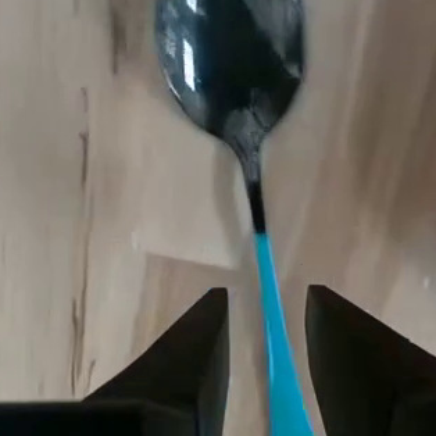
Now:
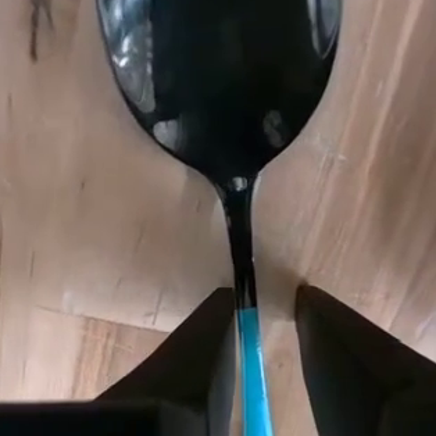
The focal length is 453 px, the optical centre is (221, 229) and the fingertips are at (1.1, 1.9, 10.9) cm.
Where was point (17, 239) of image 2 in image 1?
[103, 198]
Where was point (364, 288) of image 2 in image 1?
[353, 222]
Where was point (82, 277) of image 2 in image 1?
[147, 223]
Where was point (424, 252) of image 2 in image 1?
[395, 192]
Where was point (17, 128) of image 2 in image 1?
[104, 119]
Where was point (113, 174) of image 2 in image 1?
[167, 149]
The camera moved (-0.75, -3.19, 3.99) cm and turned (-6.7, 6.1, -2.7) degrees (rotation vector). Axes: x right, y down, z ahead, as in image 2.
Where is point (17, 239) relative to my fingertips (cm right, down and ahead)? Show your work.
In image 1: (103, 198)
Lens distortion: small
Corrected for the turn = (103, 198) rotated by (6.7, -6.1, 2.7) degrees = (50, 135)
Disparity in y = 135 - 239 = -104 px
Pixels from centre = 135 - 229 = -94 px
Depth = (focal length · move down - pixels from centre · move ahead) / disparity = (453 · (-3.19) - (-94) · 3.99) / (-104) = (-1445.07 - (-375.06)) / (-104) = -1070.01 / (-104) = 10.3 cm
Right of the camera = (x - centre x) · depth / focal length = (17 - 221) · 10.3 / 453 = -4.6 cm
Down from the camera = (y - centre y) · depth / focal length = (239 - 229) · 10.3 / 453 = 0.2 cm
Offset = (right, down, depth) - fingertips = (-4.6, 0.2, 10.3) - (1.1, 1.9, 10.9) = (-5.7, -1.7, -0.6) cm
Is that point where the fingertips would close? no
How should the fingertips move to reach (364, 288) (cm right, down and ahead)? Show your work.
In image 1: (353, 222)
Lens distortion: small
Corrected for the turn = (353, 222) rotated by (6.7, -6.1, 2.7) degrees = (304, 175)
Disparity in y = 175 - 288 = -113 px
Pixels from centre = 175 - 229 = -54 px
Depth = (focal length · move down - pixels from centre · move ahead) / disparity = (453 · (-3.19) - (-54) · 3.99) / (-113) = (-1445.07 - (-215.46)) / (-113) = -1229.61 / (-113) = 10.9 cm
Right of the camera = (x - centre x) · depth / focal length = (364 - 221) · 10.9 / 453 = 3.4 cm
Down from the camera = (y - centre y) · depth / focal length = (288 - 229) · 10.9 / 453 = 1.4 cm
Offset = (right, down, depth) - fingertips = (3.4, 1.4, 10.9) - (1.1, 1.9, 10.9) = (2.3, -0.5, 0.0) cm
Is that point where the fingertips would close? maybe
